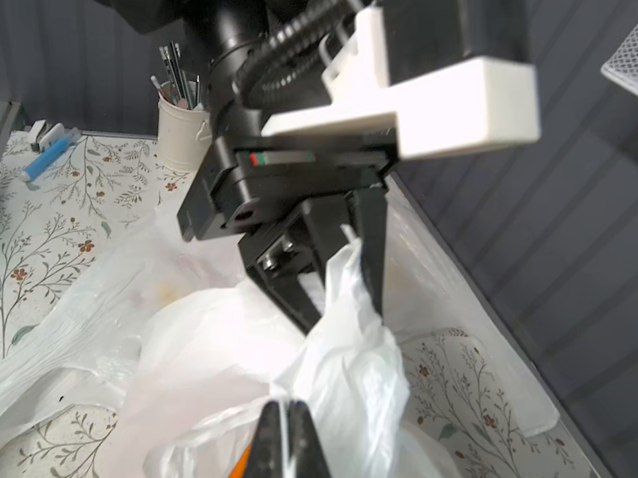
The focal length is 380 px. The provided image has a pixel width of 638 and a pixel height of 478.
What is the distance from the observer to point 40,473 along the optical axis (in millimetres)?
325

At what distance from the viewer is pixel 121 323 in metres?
0.423

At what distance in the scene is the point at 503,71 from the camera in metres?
0.086

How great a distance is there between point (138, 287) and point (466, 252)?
0.557m

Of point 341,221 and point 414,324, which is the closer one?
point 341,221

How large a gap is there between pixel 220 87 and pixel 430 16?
0.109m

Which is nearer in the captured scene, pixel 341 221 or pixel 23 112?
pixel 341 221

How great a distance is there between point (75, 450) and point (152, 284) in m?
0.172

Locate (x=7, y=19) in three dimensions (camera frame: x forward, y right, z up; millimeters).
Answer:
(534, -484, 318)

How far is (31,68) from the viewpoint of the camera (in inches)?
23.20

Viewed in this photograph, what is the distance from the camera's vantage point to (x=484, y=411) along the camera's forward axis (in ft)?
1.667

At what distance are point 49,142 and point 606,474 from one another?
33.97 inches

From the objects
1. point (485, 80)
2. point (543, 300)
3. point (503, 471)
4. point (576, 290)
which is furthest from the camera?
point (543, 300)

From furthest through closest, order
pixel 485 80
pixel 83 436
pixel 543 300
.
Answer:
pixel 543 300 → pixel 83 436 → pixel 485 80

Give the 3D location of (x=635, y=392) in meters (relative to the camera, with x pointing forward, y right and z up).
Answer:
(0.503, 0.375, -0.168)

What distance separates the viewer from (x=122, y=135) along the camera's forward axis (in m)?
0.650

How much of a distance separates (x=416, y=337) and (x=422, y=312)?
0.040 metres

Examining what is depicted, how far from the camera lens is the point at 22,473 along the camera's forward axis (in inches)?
12.65

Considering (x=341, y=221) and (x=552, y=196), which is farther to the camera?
(x=552, y=196)

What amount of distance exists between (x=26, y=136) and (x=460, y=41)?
2.240 ft

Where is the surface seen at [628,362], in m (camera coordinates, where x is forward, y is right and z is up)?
(0.509, 0.373, -0.137)

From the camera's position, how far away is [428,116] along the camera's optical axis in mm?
93

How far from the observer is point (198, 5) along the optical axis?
0.178m
